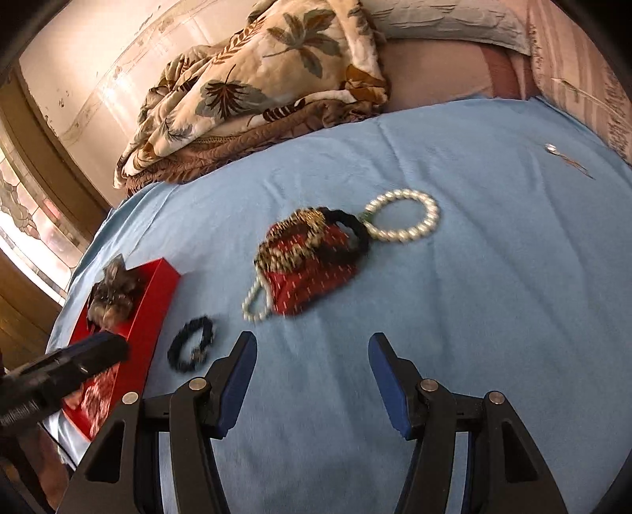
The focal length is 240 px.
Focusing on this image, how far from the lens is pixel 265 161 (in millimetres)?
377

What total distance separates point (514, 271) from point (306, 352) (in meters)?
0.161

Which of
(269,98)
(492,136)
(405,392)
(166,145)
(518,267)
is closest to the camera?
(405,392)

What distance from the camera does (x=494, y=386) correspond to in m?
0.097

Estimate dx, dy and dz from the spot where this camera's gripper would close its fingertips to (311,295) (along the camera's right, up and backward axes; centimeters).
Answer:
(-0.1, 2.1, -4.5)

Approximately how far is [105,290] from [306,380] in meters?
0.292

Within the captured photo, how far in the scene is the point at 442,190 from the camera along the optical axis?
19.8cm

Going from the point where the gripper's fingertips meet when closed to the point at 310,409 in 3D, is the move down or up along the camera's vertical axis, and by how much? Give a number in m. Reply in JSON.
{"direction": "down", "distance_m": 0.046}

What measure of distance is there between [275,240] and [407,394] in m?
0.150

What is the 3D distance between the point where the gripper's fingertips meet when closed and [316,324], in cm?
3.9

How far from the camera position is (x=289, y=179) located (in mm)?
304

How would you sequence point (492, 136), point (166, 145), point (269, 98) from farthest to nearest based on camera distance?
point (166, 145)
point (269, 98)
point (492, 136)

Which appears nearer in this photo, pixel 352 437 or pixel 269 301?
pixel 352 437

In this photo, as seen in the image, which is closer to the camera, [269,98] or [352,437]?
[352,437]

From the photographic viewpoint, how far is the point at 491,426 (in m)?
0.048

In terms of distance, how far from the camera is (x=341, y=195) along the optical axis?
246 mm

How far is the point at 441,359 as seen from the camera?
12.2 cm

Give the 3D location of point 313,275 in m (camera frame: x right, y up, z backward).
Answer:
(0.001, -0.001, -0.171)

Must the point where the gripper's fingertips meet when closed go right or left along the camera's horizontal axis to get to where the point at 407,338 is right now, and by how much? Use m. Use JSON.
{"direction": "right", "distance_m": 0.058}

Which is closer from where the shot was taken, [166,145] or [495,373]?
[495,373]

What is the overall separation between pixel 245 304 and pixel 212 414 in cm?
14.0

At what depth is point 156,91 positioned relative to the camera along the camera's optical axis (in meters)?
0.522

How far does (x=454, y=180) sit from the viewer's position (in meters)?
0.200

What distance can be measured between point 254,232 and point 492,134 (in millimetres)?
348

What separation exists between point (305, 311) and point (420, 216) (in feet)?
0.412

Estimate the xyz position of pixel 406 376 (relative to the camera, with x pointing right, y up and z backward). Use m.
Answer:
(0.035, -0.038, -0.079)

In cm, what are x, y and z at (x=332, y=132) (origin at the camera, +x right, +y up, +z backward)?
(3.6, 23.8, -36.1)
